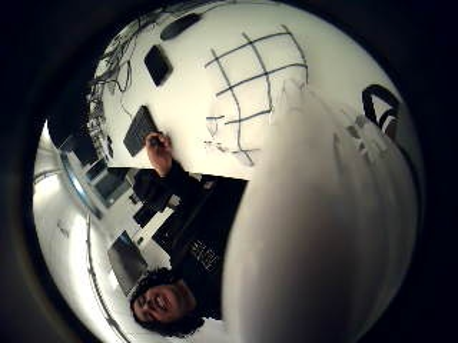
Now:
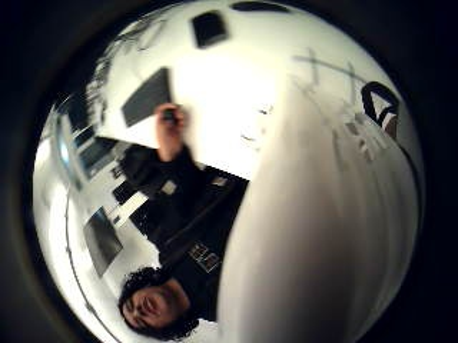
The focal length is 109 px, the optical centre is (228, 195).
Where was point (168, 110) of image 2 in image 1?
[153, 137]
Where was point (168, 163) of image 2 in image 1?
[164, 178]
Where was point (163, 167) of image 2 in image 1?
[164, 183]
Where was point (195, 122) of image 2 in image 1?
[175, 142]
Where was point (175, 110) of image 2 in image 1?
[158, 136]
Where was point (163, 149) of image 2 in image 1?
[158, 167]
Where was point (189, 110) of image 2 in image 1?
[169, 134]
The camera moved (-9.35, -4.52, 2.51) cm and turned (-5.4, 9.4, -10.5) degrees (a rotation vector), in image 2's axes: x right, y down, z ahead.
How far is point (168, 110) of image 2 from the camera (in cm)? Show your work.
Match in image 1: (153, 137)
Lens distortion: too large to triangulate
Depth by eye: about 17.4 cm
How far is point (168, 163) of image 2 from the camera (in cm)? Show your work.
Match in image 1: (164, 178)
Lens distortion: too large to triangulate
Depth by eye: about 26.5 cm
